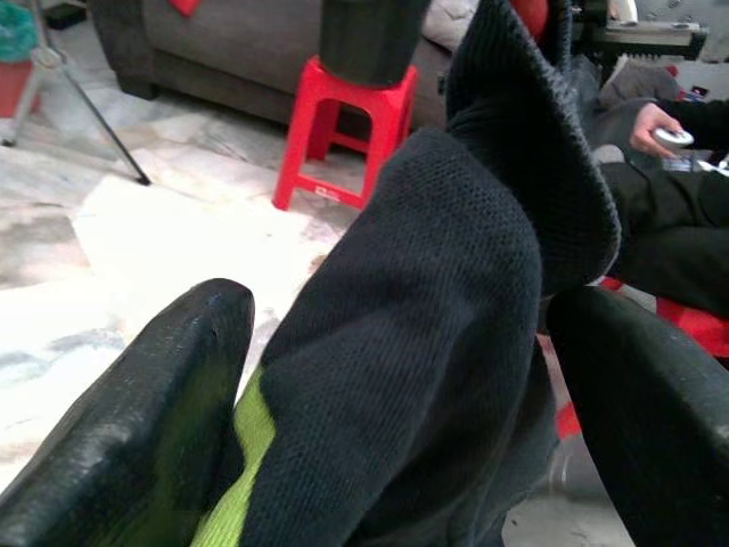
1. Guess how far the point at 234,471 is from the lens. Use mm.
75 millimeters
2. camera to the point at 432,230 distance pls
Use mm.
81 millimeters
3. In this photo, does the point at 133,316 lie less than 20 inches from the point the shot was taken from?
no
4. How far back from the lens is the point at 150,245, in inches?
46.0 inches
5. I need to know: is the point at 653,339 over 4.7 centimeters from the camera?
yes
